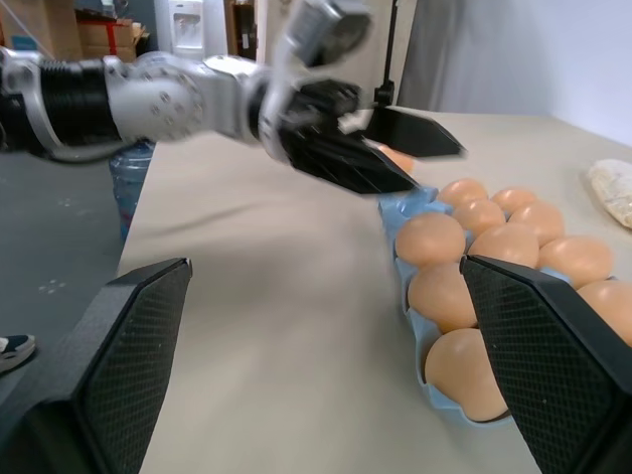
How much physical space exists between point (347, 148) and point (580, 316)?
0.18 meters

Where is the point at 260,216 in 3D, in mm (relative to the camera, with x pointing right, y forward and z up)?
(-52, 370, 19)

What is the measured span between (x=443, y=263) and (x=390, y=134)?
108mm

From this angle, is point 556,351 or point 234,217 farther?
point 234,217

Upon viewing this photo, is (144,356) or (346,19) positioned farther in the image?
(346,19)

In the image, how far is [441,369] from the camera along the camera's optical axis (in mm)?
188

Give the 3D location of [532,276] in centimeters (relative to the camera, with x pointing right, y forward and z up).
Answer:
(4.4, 8.1, -0.8)

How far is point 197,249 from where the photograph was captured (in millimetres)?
320

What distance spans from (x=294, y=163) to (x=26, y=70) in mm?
178

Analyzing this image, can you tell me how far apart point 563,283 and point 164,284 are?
81 mm

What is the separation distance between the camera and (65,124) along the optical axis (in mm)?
260

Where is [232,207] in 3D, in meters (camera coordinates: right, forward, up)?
(-0.080, 0.384, 0.028)

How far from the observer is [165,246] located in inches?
12.62

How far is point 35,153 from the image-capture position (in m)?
0.27

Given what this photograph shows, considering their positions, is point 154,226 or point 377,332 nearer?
point 377,332

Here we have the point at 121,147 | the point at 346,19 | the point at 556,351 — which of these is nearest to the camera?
the point at 556,351

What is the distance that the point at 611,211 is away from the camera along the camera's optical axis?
1.400 feet

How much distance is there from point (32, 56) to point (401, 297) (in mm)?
294

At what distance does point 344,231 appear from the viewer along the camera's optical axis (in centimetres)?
35.3

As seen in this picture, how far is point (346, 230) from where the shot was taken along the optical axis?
355mm

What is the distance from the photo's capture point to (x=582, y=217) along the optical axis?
1.389 ft

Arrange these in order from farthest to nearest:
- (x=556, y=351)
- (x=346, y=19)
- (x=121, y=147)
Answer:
1. (x=121, y=147)
2. (x=346, y=19)
3. (x=556, y=351)

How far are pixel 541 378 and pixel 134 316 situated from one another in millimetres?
73
